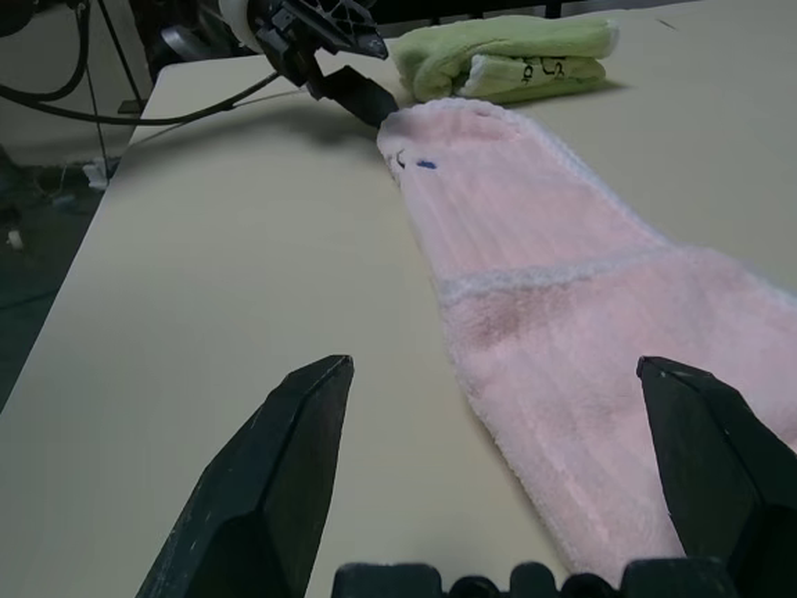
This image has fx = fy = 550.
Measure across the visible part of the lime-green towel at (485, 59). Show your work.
Real span ≈ 17.8 cm
Opposite edges: (394, 59), (598, 59)
Span in the image = 598 - 394 = 204 px
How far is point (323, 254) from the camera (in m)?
0.29
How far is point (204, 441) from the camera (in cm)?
19.5
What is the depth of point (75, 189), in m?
1.79
